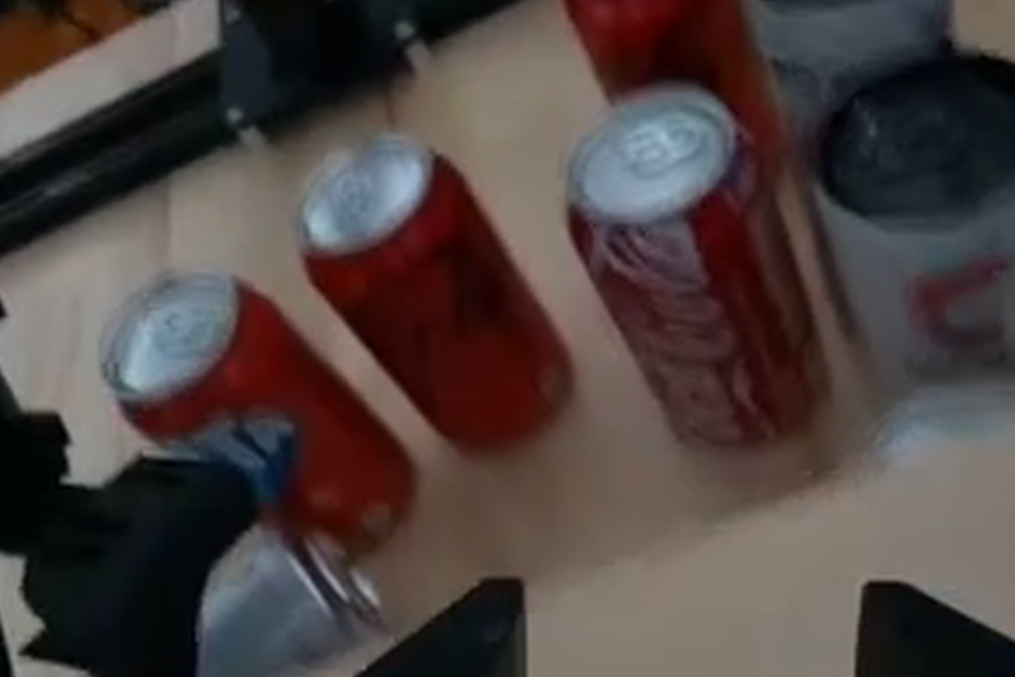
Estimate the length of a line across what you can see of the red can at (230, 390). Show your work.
Physical size ≈ 12.5 cm
Opposite edges: (136, 296), (377, 538)
Size in pixels = √((377 − 136)² + (538 − 296)²) = 342 px
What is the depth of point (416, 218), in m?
0.365
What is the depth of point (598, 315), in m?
0.484
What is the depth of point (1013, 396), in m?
0.265
